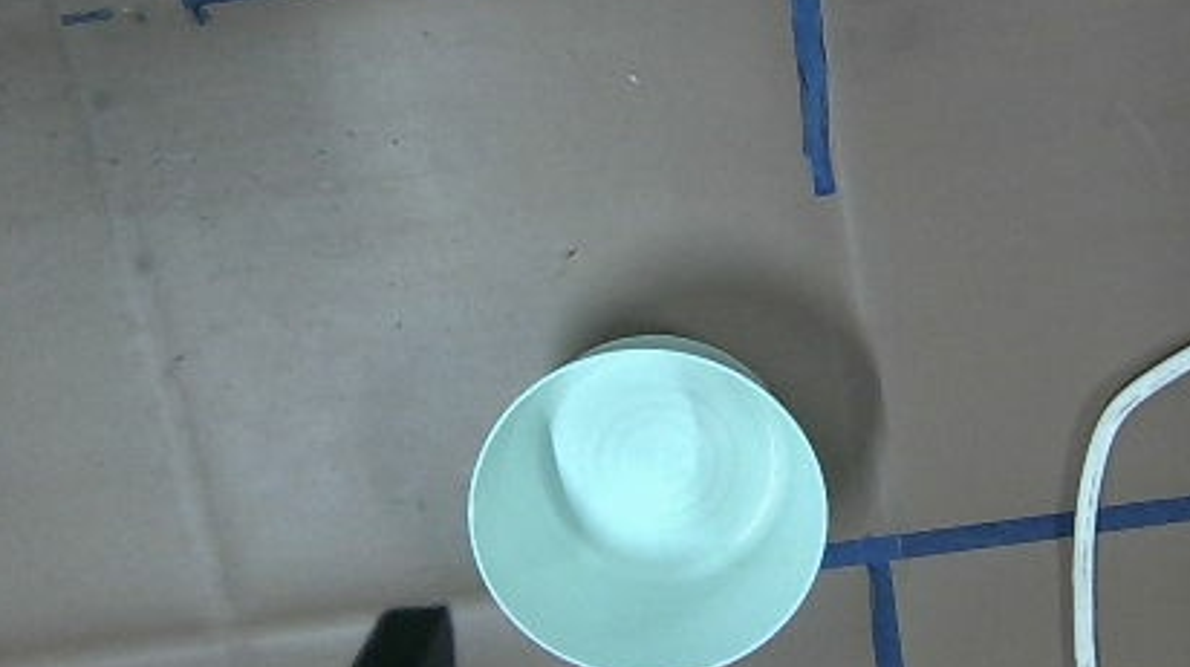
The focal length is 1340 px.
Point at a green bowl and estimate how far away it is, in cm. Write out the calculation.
Pixel: (651, 509)
Edge pixels: (525, 638), (770, 393)
Apparent span = sqrt((770 - 525)^2 + (638 - 393)^2) = 346 px
Real span ≈ 11.8 cm
Distance from the camera = focal length * real span / apparent span = 1340 * 11.8 / 346 = 45.7 cm
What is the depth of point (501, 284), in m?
0.47
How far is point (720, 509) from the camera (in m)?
0.48
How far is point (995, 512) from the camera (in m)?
0.49
